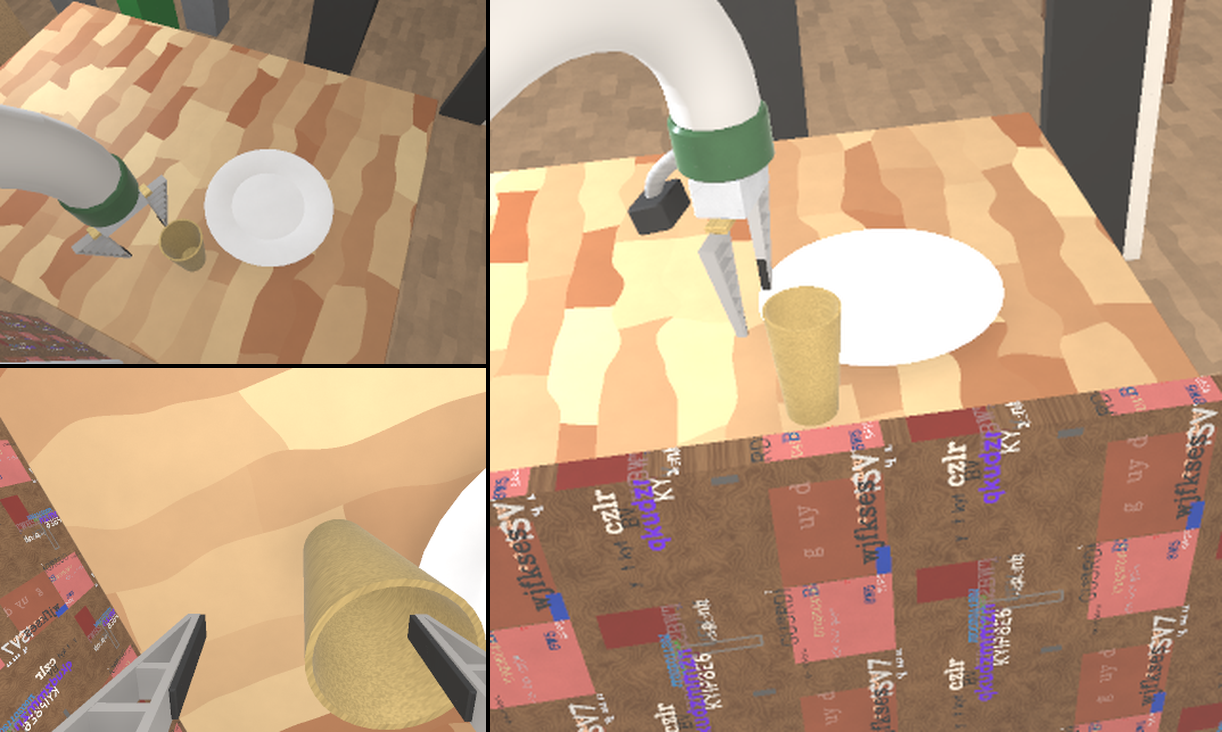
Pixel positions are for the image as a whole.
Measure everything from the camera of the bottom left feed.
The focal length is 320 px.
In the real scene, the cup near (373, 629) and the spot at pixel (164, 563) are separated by 5.9 inches, point to point.
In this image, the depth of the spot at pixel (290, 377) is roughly 7.6 inches.
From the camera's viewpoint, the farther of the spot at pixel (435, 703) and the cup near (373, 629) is the cup near (373, 629).
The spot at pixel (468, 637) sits 4.9 inches from the camera.
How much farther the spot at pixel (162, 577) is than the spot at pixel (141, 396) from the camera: 1.8 inches.
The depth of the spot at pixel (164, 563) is 9.7 inches.
